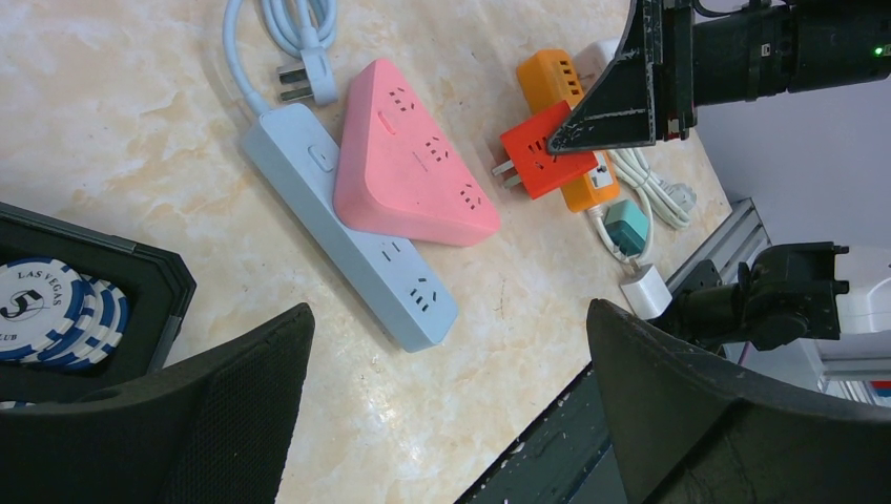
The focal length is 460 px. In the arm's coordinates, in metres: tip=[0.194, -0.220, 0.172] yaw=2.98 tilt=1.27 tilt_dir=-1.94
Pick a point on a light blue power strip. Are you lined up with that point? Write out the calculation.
Light blue power strip: at (347, 242)
Going straight down, the gripper lands at: (306, 355)
Offset right in the image: about 0.006 m
Offset up in the image: about 0.063 m
Image right, in the arm's axes = (cos(yaw), sin(yaw)) = (cos(2.98), sin(2.98)) = (-0.987, 0.161)
Image up, in the arm's axes = (-sin(yaw), cos(yaw)) = (-0.161, -0.987)
Move = offset right * image right + offset up * image up = 0.006 * (-0.987, 0.161) + 0.063 * (-0.161, -0.987) = (-0.016, -0.061) m
Target = tip + move = (0.194, -0.220) + (-0.016, -0.061) = (0.178, -0.281) m
Length of the move = sqrt((-0.016)^2 + (-0.061)^2) = 0.063 m
Lined up (within 0.02 m)? 0.063 >= 0.02, so no
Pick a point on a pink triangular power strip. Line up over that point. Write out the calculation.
Pink triangular power strip: at (405, 158)
Going straight down, the gripper lands at: (306, 355)
Offset right in the image: about 0.033 m
Offset up in the image: about 0.121 m
Image right, in the arm's axes = (cos(yaw), sin(yaw)) = (cos(2.98), sin(2.98)) = (-0.987, 0.161)
Image up, in the arm's axes = (-sin(yaw), cos(yaw)) = (-0.161, -0.987)
Move = offset right * image right + offset up * image up = 0.033 * (-0.987, 0.161) + 0.121 * (-0.161, -0.987) = (-0.052, -0.114) m
Target = tip + move = (0.194, -0.220) + (-0.052, -0.114) = (0.142, -0.334) m
Length of the move = sqrt((-0.052)^2 + (-0.114)^2) = 0.125 m
Lined up already (within 0.02 m)? 0.125 >= 0.02, so no
